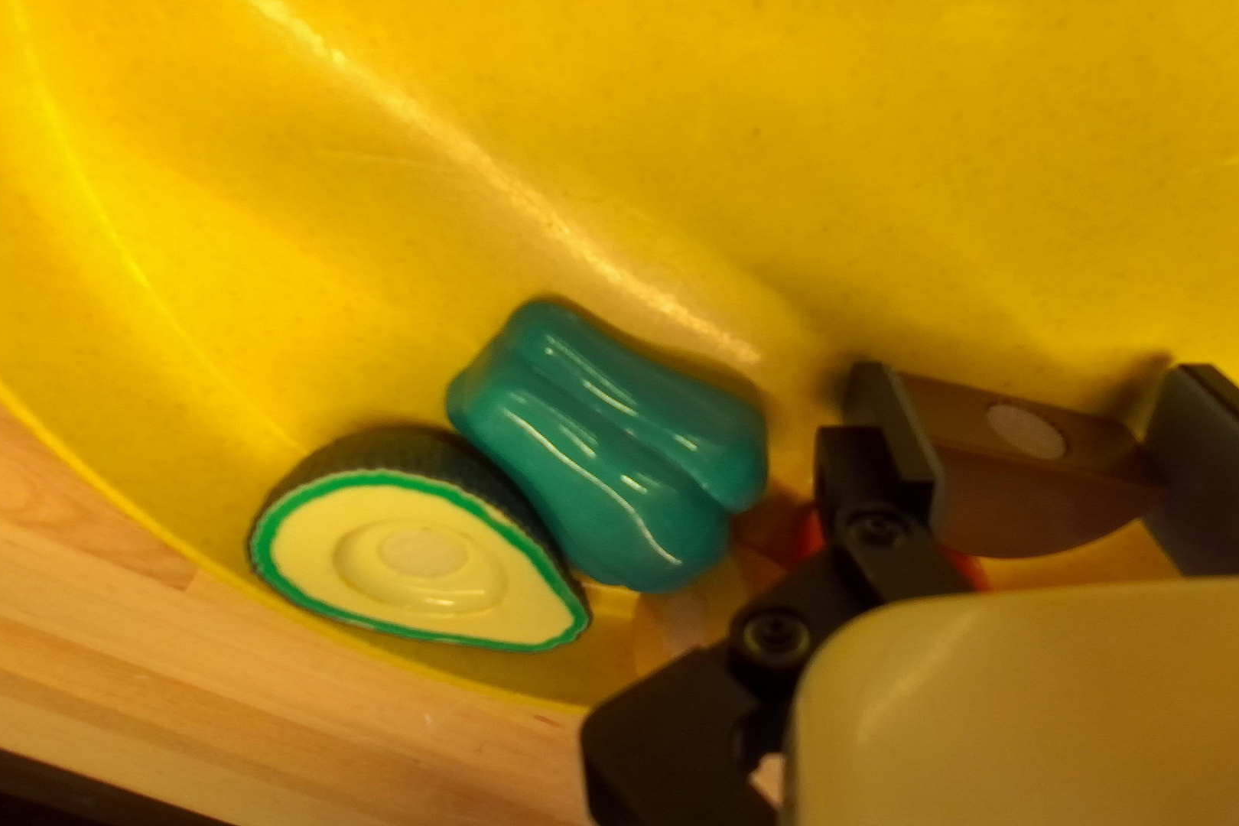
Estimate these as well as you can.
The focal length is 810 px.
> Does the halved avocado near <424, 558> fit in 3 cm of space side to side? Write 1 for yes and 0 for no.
0
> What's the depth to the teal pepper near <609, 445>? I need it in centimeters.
13.9
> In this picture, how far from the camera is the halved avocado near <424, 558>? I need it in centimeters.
15.0
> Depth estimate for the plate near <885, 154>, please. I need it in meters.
0.129
